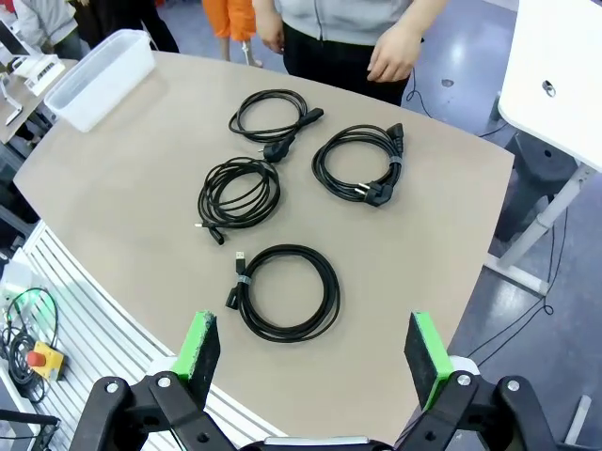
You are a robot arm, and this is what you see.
Q1. If you measured straight from point [499, 306] to the bin at [95, 89] with a ruler, what would you get? Say it as you would aloud.
A1. one thousand six hundred twenty-two millimetres

Q2. The bin at [95, 89] vs point [499, 306], which is nearer the lens?
A2. the bin at [95, 89]

Q3. Camera-to-point [172, 400] range? Say it as you would aloud.
A3. eighty-one millimetres

Q4. What's the z-distance of point [547, 373] from the camera? Say it as you would aloud.
A4. one thousand eighty-four millimetres

Q5. please estimate depth for point [536, 267]
Say it as you would aloud.
A5. one thousand two hundred ninety-one millimetres

